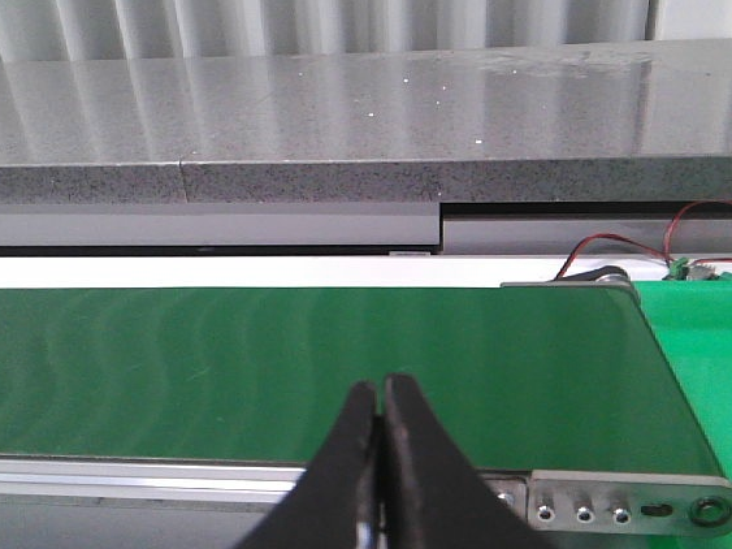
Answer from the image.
In this image, the depth of the point at 713,390 is roughly 38.9 cm.
The point at 496,453 lies at a distance from the point at 622,4 of about 91.3 cm.
Of the point at 622,4 and the point at 161,446, nearest the camera position is the point at 161,446.
As for the point at 507,366 and the point at 496,453, the farther away is the point at 507,366.
The depth of the point at 480,135 is 57.7 cm.
